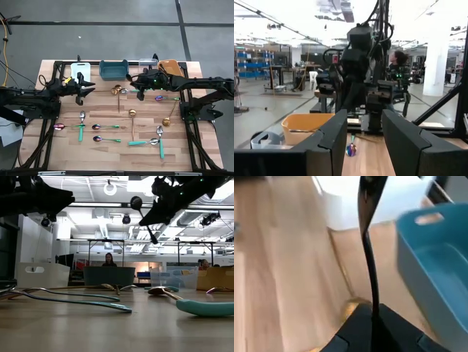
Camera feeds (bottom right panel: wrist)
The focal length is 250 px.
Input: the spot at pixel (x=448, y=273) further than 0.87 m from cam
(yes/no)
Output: no
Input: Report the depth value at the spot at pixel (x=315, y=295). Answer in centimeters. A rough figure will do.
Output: roughly 35 cm
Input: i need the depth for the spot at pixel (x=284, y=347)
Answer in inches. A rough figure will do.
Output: roughly 12 in
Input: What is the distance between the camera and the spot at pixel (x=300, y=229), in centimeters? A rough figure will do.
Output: roughly 44 cm
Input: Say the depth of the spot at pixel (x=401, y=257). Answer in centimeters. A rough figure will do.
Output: roughly 35 cm
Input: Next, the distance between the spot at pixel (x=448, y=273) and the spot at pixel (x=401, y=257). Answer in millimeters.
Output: roughly 90 mm
